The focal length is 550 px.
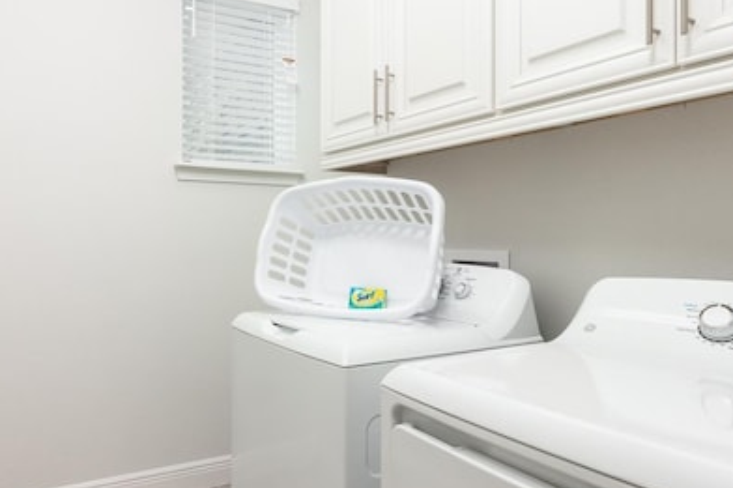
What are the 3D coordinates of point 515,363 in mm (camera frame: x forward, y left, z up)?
(1039, -266, -218)

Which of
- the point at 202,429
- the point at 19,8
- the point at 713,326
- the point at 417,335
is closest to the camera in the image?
the point at 713,326

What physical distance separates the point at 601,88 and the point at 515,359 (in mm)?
622

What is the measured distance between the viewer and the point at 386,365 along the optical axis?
1.20 metres

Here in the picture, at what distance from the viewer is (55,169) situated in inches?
82.8

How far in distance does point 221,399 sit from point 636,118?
77.8 inches

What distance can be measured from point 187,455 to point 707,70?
2.33 meters

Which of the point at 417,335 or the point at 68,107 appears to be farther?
the point at 68,107

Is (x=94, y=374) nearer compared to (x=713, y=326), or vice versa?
(x=713, y=326)

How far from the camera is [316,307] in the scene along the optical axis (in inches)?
62.3

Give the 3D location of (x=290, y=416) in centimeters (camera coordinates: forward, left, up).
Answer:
(132, 19, -41)

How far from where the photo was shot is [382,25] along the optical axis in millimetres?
1844

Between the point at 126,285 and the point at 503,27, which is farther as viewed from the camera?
the point at 126,285

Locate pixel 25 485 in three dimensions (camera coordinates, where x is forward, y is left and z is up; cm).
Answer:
(204, 134, -95)

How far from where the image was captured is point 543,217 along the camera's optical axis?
5.80 ft

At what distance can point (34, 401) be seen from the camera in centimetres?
206

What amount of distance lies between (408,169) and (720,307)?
136 centimetres

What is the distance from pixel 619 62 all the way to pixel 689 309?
52 centimetres

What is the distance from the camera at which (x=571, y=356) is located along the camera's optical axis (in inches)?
44.9

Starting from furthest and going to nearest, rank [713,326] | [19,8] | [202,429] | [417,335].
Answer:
1. [202,429]
2. [19,8]
3. [417,335]
4. [713,326]

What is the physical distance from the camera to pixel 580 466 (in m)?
0.69

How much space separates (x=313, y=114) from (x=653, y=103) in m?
1.82

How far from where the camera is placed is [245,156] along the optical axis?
256 cm
